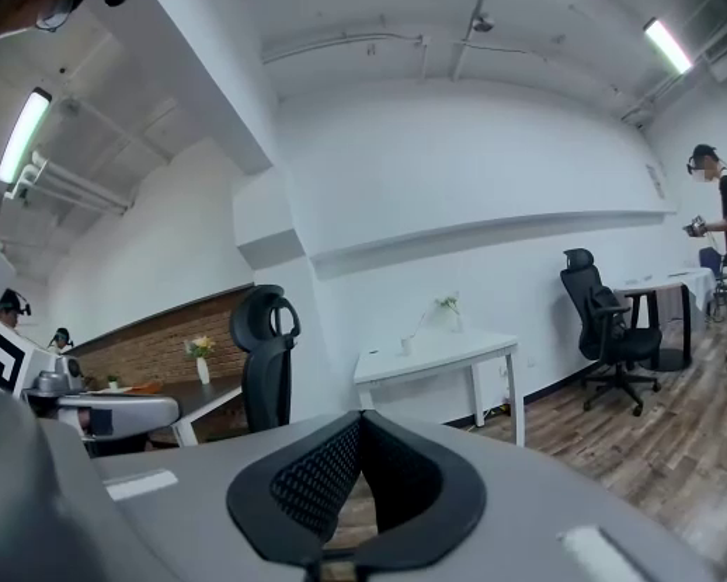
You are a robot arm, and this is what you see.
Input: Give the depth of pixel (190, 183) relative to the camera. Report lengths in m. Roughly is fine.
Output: approx. 1.62 m
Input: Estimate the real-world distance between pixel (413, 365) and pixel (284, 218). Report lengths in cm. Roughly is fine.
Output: approx. 113 cm
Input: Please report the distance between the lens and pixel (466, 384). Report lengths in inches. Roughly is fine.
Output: approx. 55 in
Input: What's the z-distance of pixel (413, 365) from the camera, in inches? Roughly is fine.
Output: approx. 35 in
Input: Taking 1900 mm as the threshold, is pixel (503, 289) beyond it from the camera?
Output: nope
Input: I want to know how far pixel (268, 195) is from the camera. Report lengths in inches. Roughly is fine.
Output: approx. 51 in
